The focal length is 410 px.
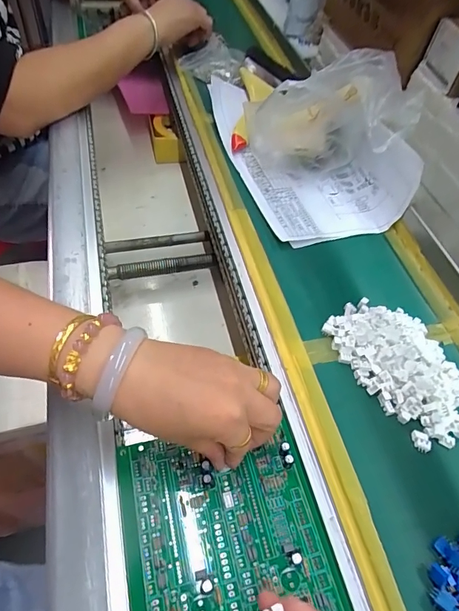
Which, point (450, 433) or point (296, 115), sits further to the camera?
point (296, 115)

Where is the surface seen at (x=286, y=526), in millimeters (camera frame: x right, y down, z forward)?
(40, 157, 293)

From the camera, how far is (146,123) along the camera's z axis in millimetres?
720

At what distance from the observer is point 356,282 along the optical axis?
1.707ft

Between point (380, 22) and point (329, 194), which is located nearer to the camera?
point (329, 194)

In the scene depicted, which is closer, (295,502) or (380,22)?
(295,502)

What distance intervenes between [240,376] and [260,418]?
0.103 ft

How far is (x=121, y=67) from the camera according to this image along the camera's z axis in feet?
1.984

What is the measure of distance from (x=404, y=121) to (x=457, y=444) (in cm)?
32.9

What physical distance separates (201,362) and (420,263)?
29.9 cm

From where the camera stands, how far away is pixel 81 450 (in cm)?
30.3

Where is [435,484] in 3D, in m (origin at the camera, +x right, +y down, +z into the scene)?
(0.155, 0.135, 0.311)

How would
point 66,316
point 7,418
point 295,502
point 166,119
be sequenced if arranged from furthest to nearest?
point 166,119
point 7,418
point 295,502
point 66,316

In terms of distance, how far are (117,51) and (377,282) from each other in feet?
1.594

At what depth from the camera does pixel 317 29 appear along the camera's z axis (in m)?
0.779

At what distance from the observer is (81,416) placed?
0.314 metres

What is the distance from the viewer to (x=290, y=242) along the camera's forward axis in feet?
1.439

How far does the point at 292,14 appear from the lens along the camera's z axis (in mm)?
806

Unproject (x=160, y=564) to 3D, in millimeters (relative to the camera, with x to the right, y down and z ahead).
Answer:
(-46, 171, 273)

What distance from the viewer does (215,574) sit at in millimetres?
273

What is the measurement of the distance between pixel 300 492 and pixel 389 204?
33.6 cm

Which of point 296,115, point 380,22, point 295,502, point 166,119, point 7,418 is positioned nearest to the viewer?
point 295,502

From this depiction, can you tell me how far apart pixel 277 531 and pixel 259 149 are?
0.391 metres
